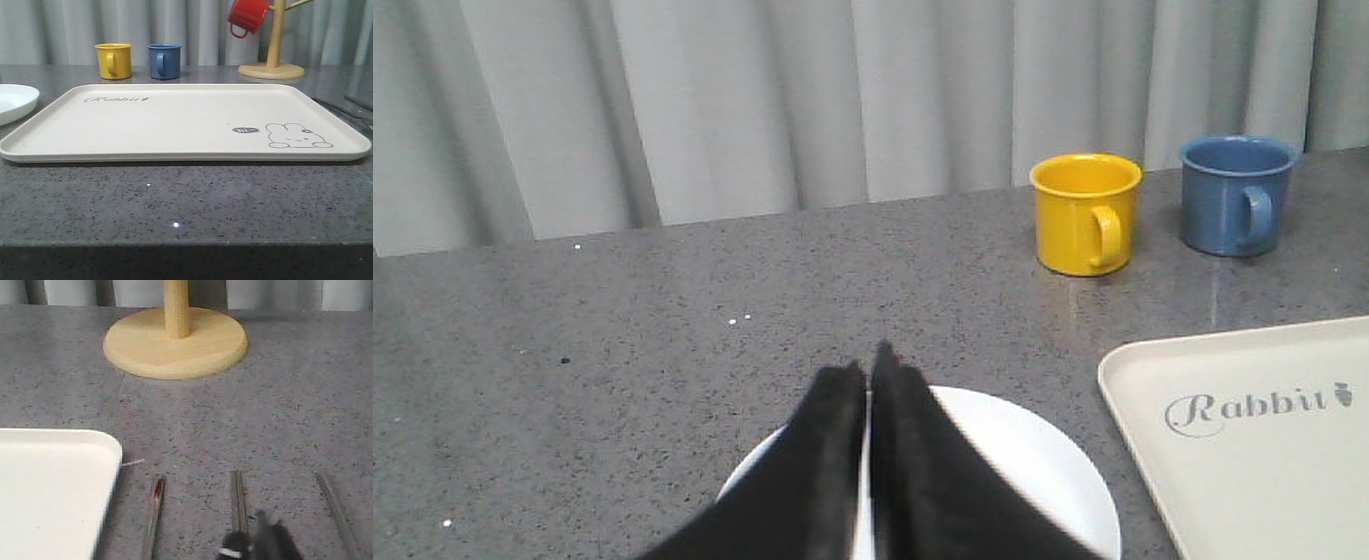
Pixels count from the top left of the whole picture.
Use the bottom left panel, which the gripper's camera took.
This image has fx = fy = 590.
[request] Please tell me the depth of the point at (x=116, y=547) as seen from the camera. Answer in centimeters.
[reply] 39 centimeters
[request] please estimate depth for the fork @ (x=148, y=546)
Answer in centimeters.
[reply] 39 centimeters
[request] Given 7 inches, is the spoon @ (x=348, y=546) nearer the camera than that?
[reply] nope
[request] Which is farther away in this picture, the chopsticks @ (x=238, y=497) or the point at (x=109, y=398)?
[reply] the point at (x=109, y=398)
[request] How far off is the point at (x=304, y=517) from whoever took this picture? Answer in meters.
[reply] 0.40 meters
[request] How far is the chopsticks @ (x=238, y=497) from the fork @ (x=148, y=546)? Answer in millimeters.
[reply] 75 millimeters
